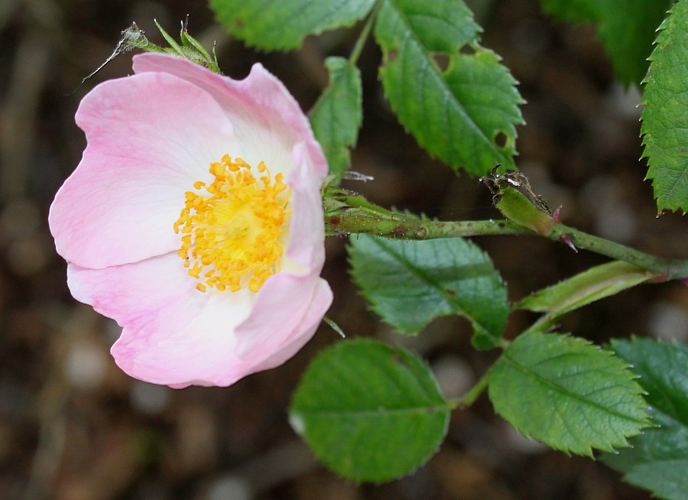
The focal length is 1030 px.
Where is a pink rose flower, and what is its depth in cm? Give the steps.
Location: (196, 221)
Opposite edges: (168, 56), (223, 384)
Apparent size = sqrt((223 - 168)^2 + (384 - 56)^2) = 333 px
Physical size ≈ 4.4 cm
Distance = focal length * physical size / apparent size = 1030 * 4.4 / 333 = 13.6 cm
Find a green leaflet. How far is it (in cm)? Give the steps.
Location: (369, 410)
Opposite edges: (297, 387), (444, 435)
Apparent size = sqrt((444 - 297)^2 + (435 - 387)^2) = 155 px
Physical size ≈ 2.4 cm
Distance = focal length * physical size / apparent size = 1030 * 2.4 / 155 = 15.9 cm
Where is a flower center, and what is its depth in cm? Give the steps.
Location: (234, 228)
Opposite edges: (217, 290), (249, 165)
Apparent size = sqrt((249 - 217)^2 + (290 - 165)^2) = 129 px
Physical size ≈ 1.8 cm
Distance = focal length * physical size / apparent size = 1030 * 1.8 / 129 = 14.4 cm
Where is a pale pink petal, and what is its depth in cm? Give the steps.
Location: (136, 167)
Opposite edges: (78, 264), (189, 83)
Apparent size = sqrt((189 - 78)^2 + (264 - 83)^2) = 212 px
Physical size ≈ 2.8 cm
Distance = focal length * physical size / apparent size = 1030 * 2.8 / 212 = 13.6 cm
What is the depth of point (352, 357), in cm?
16.2
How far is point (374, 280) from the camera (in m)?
0.146
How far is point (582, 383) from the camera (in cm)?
12.9
